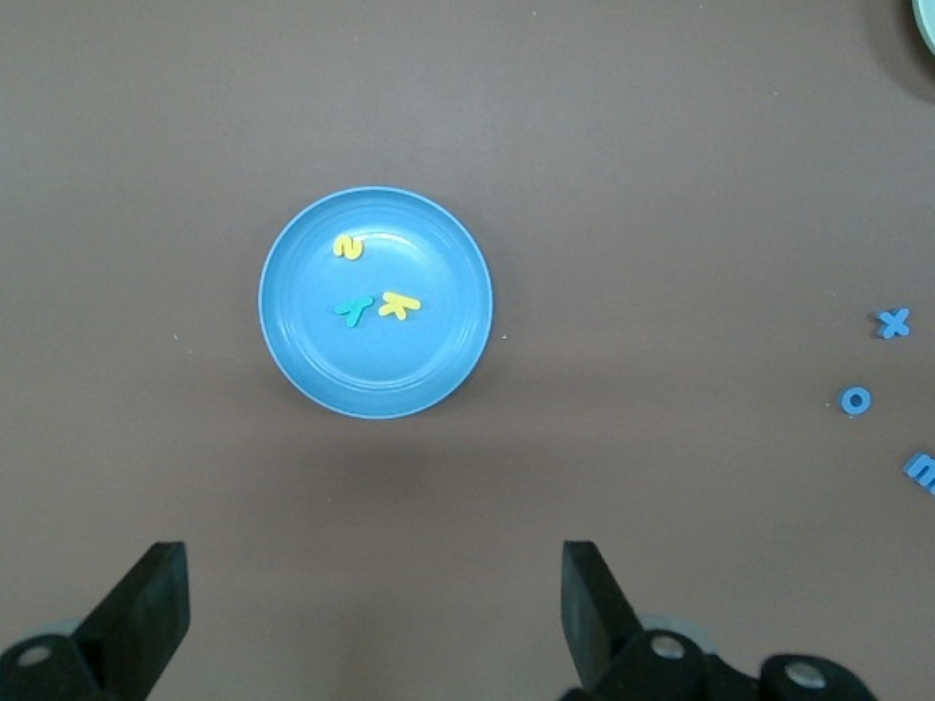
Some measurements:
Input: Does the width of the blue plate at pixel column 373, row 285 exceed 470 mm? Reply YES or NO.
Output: NO.
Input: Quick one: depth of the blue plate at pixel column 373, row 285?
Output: About 55 cm.
